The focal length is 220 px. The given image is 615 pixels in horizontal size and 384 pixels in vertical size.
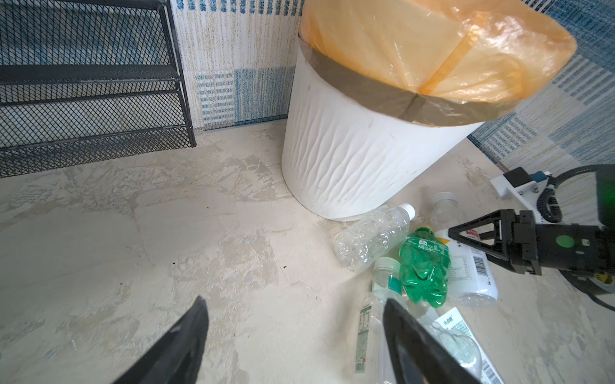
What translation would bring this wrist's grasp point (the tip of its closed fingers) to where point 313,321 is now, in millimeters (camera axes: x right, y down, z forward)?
(25, 126, 205)

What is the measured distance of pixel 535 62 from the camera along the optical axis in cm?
14.8

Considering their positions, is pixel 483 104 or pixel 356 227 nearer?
pixel 483 104

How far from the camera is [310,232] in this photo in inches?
14.52

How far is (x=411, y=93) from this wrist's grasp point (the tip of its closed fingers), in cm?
17.4

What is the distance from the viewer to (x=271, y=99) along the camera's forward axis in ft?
1.585

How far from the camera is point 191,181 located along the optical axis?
0.371m

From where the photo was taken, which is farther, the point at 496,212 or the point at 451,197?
the point at 451,197

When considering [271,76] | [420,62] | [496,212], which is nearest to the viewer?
[420,62]

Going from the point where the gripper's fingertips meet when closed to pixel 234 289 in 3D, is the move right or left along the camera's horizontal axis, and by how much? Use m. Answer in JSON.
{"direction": "left", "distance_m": 0.084}

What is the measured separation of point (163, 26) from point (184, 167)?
0.196m

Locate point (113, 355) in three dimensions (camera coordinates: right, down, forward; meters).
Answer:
(-0.201, 0.176, 0.238)

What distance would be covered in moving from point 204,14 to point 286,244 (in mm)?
350

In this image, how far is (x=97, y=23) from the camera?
27.5cm

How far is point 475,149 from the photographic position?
2.059ft

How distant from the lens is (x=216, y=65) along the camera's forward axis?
1.254ft

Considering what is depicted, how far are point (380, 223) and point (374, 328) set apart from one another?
0.136 meters

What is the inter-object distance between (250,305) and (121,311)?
15.2cm

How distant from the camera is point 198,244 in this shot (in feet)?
1.047

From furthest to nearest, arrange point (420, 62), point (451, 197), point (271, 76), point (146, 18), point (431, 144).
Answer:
point (451, 197) → point (271, 76) → point (146, 18) → point (431, 144) → point (420, 62)

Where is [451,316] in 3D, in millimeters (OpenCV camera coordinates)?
(218, 172, 301)

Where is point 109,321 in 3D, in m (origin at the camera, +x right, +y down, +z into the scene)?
(-0.217, 0.150, 0.252)

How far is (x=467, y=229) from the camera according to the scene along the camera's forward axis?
0.346 m

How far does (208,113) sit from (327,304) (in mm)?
395

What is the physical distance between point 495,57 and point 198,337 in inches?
8.82

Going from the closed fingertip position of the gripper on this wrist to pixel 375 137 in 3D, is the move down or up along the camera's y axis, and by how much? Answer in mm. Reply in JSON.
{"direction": "up", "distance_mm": 97}

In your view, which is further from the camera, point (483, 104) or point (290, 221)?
point (290, 221)
